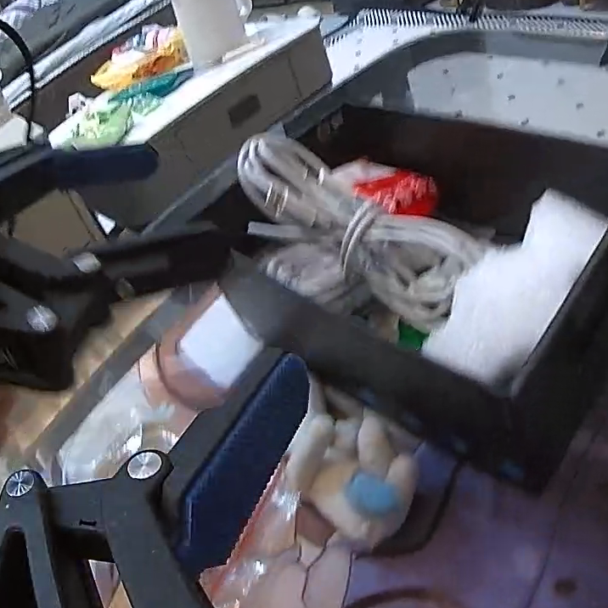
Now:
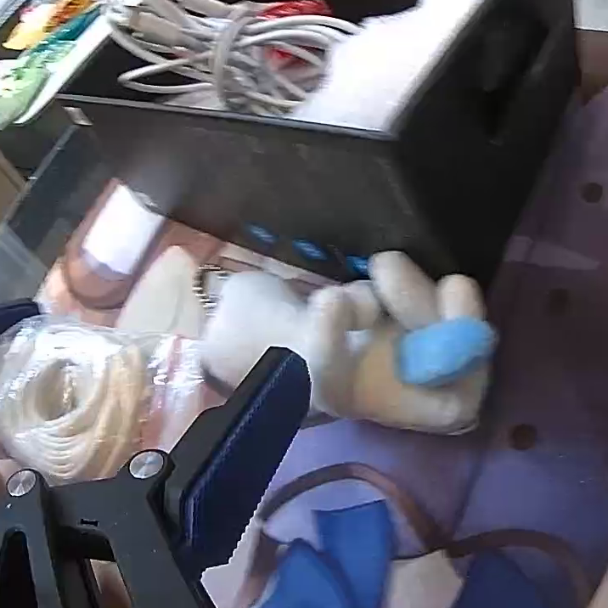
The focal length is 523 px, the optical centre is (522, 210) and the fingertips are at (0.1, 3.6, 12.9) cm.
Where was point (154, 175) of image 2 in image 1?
[261, 306]
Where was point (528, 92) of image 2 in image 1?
out of view
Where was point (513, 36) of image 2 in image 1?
[605, 274]
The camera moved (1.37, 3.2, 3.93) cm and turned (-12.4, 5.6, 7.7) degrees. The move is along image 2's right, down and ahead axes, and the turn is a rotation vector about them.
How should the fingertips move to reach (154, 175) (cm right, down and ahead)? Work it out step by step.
Same point in image 1: (261, 306)
Lens distortion: too large to triangulate
Depth ≈ 15.4 cm
Right of the camera ≈ -13.4 cm
Down from the camera ≈ -1.3 cm
From the fingertips = (right, down, depth) - fingertips = (-13.4, -1.3, 15.4) - (0.1, 3.6, 12.9) = (-13.5, -4.9, 2.5) cm
Between the fingers? no
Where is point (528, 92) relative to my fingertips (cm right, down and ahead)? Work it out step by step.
Same point in image 1: out of view, so can't triangulate
Depth ≈ 15.0 cm
Right of the camera = (x - centre x) · depth / focal length = (528 - 522) · 15.0 / 523 = 0.2 cm
Down from the camera = (y - centre y) · depth / focal length = (92 - 210) · 15.0 / 523 = -3.4 cm
From the fingertips = (right, down, depth) - fingertips = (0.2, -3.4, 15.0) - (0.1, 3.6, 12.9) = (0.1, -7.0, 2.1) cm
Between the fingers? no
